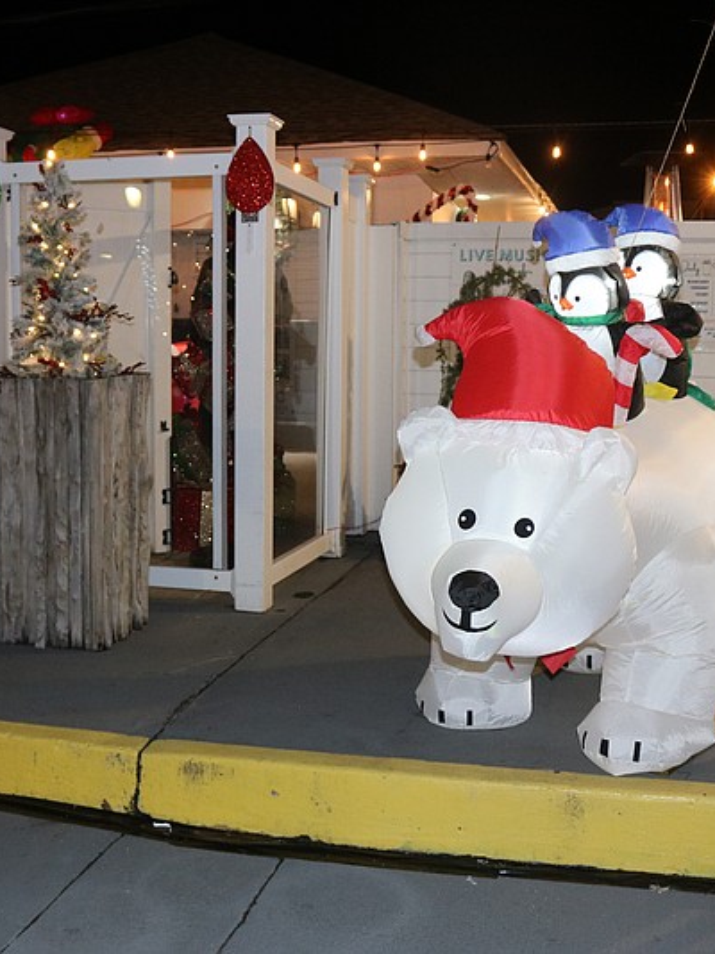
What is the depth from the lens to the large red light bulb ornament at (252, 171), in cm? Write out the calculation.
Opposite edges: (249, 136), (249, 216)
Real size across the view ~ 37.7 cm
Size in pixels = 216 - 136 = 80 px
Focal length ~ 1200 px
Depth = focal length * real size / size in pixels = 1200 * 37.7 / 80 = 565.5 cm
